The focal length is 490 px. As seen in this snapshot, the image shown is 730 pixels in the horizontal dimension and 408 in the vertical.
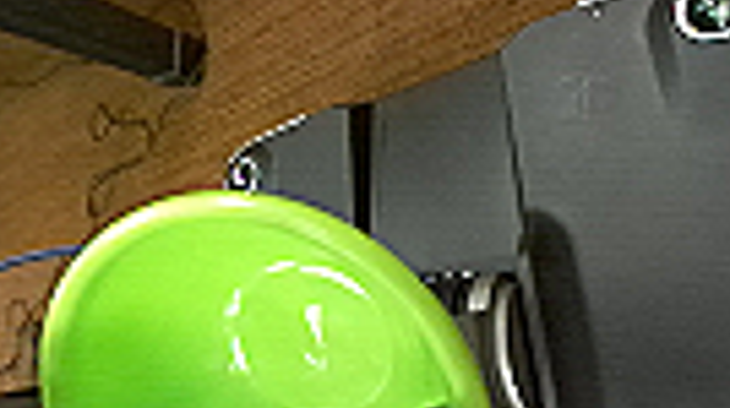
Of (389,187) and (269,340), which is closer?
(269,340)

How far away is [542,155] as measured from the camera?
1.434 ft

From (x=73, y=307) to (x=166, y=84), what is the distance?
36.76 inches

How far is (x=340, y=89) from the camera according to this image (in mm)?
748

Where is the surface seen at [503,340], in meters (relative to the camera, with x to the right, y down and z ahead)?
(0.098, 0.096, 0.341)

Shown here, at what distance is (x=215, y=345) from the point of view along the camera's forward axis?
0.162 metres

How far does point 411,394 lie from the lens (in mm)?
142

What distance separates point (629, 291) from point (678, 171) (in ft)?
0.335

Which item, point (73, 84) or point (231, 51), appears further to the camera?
point (73, 84)

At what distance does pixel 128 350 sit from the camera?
0.156m

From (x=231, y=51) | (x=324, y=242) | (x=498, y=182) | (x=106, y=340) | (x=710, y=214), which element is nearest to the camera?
(x=324, y=242)

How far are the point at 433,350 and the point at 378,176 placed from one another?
486 mm

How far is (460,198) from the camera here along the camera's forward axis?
0.523 m

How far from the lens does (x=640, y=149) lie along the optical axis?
1.296ft

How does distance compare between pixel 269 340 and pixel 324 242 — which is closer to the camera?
pixel 324 242

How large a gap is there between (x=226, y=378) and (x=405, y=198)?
0.427 meters

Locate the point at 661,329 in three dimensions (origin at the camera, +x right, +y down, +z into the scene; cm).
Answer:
(22.3, 9.4, 35.9)

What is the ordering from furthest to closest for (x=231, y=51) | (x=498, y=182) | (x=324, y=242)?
(x=231, y=51) → (x=498, y=182) → (x=324, y=242)

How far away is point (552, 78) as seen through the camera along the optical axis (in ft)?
1.469

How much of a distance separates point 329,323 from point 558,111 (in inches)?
14.26

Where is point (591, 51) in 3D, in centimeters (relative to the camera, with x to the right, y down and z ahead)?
(20.2, -13.6, 43.3)

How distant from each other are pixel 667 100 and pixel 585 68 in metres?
0.075

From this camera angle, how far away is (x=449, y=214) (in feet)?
1.726
